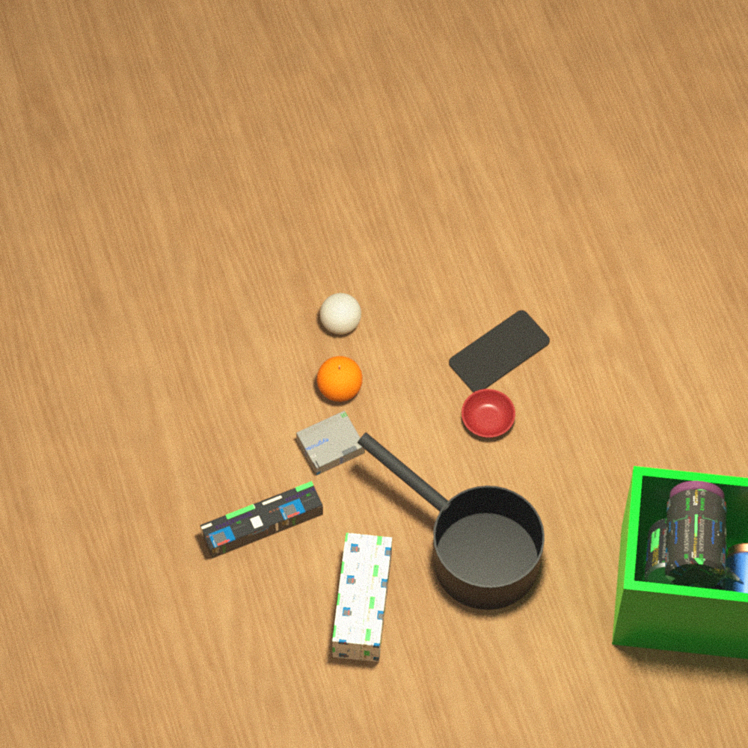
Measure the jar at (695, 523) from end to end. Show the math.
Actual span ≈ 15.8 cm
Opposite edges: (694, 586), (697, 481)
Span in the image = √((697 - 694)² + (586 - 481)²) = 105 px
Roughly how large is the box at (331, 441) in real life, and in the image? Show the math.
Actual span ≈ 9.0 cm
Opposite edges: (305, 454), (356, 431)
Span in the image = √((356 - 305)² + (454 - 431)²) = 56 px
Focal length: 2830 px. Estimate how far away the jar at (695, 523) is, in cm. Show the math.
Distance = focal length · actual span / span in the image = 2830 · 15.8 / 105 = 425.8 cm
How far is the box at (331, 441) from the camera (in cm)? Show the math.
Distance = focal length · actual span / span in the image = 2830 · 9.0 / 56 = 454.8 cm
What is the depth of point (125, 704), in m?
4.29
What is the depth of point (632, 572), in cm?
415.5
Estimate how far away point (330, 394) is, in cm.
448.6
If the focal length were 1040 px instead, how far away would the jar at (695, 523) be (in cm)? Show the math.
Distance = focal length · actual span / span in the image = 1040 · 15.8 / 105 = 156.5 cm
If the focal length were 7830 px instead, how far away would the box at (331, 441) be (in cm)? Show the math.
Distance = focal length · actual span / span in the image = 7830 · 9.0 / 56 = 1258.4 cm
